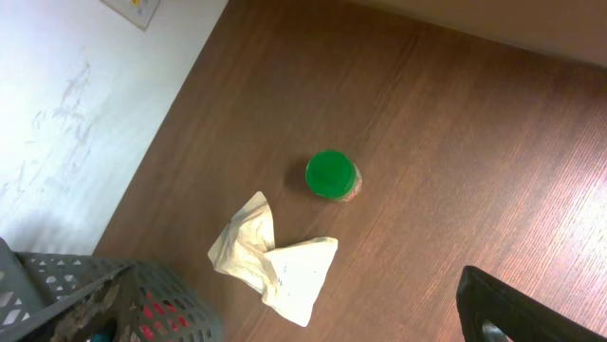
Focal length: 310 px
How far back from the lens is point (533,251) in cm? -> 39.1
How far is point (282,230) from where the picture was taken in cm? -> 52.1
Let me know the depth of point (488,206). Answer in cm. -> 41.8
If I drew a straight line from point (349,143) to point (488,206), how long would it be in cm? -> 21.9
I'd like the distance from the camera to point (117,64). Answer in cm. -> 53.9
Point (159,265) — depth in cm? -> 56.7
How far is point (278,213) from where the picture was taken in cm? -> 53.0
